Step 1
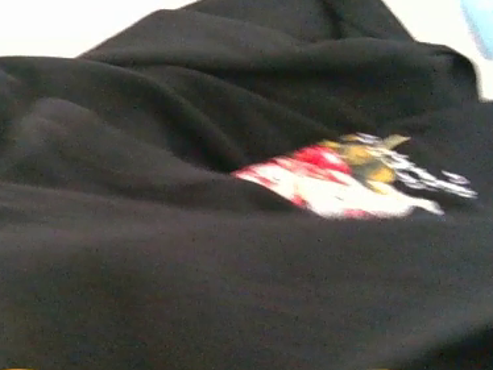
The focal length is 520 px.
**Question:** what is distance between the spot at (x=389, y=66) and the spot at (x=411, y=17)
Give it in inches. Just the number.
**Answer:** 4.3

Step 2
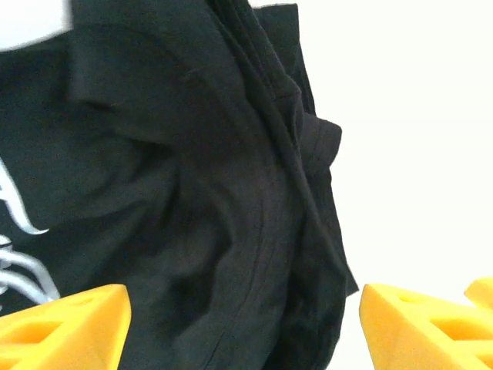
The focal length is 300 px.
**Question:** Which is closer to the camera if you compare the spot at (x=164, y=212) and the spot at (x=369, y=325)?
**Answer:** spot at (x=369, y=325)

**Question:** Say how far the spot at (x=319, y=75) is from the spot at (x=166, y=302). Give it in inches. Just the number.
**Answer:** 7.0

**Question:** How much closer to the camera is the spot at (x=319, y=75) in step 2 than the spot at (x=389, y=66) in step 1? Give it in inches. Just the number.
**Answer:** 6.5

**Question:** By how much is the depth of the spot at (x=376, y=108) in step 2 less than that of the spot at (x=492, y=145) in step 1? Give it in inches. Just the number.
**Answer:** 7.1

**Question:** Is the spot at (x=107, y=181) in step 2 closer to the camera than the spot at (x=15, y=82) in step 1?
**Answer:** Yes

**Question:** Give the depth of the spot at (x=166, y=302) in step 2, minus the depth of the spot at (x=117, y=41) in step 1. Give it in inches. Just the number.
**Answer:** -5.8

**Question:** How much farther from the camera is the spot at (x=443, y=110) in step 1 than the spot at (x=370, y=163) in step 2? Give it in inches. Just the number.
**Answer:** 6.4

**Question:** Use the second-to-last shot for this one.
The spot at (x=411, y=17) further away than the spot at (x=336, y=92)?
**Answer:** Yes

